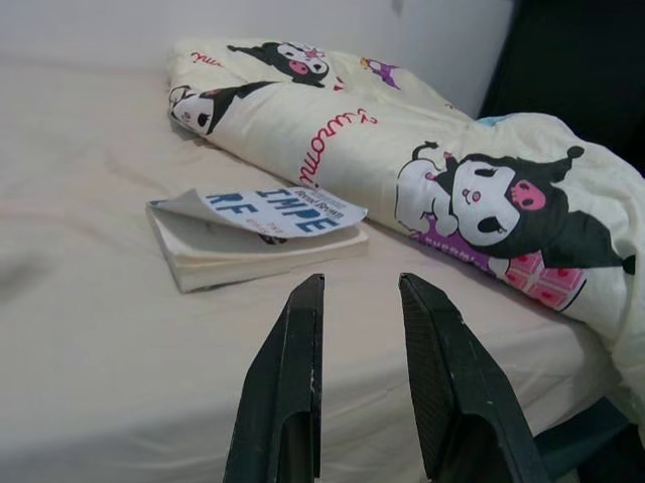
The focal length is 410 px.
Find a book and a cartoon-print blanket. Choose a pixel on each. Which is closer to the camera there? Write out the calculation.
Book: at (209, 252), depth ≈ 37.4 cm
Cartoon-print blanket: at (536, 205), depth ≈ 41.4 cm
Comparison: 37.4 < 41.4
Closer to the camera: book
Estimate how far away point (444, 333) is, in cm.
7.9
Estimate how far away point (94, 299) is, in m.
0.325
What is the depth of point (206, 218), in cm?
39.0
